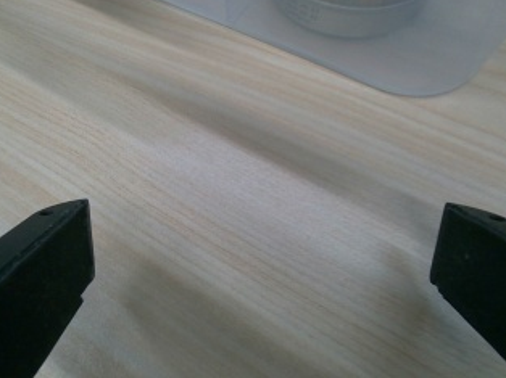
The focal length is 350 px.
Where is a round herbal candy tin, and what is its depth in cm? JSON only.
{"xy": [339, 13], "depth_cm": 14.4}
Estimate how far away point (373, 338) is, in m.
0.096
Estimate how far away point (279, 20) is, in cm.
14.6
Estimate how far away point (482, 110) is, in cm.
12.4
